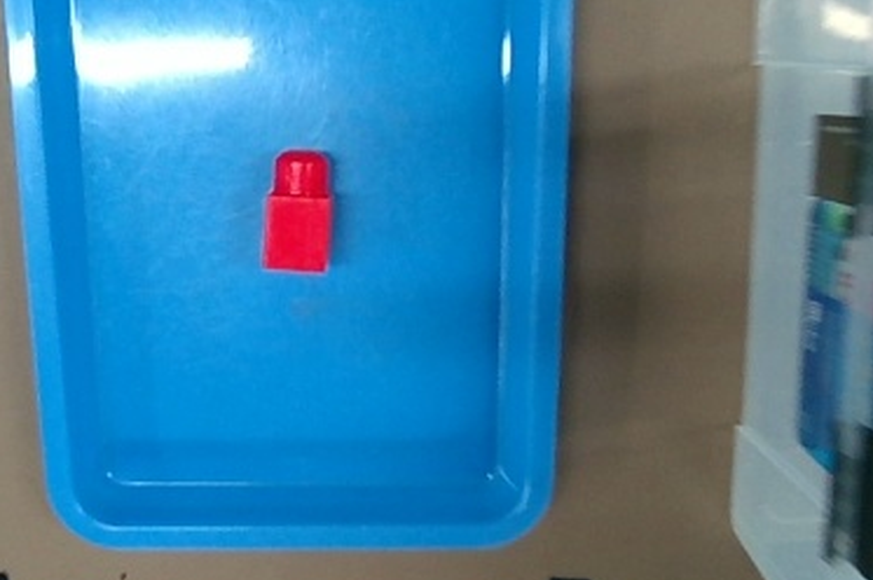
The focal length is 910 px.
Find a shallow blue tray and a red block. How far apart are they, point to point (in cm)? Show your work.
Shallow blue tray: at (211, 26), depth ~ 44.7 cm
Red block: at (298, 206), depth ~ 43.4 cm
Difference across the image ~ 10.0 cm
Depth difference = 44.7 - 43.4 = 1.3 cm
Straight-line distance = sqrt(difference across the image**2 + depth difference**2) = sqrt(10.0**2 + 1.3**2) = 10.1 cm
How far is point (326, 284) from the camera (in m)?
0.475
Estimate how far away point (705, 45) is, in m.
0.448
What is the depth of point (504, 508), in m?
0.474
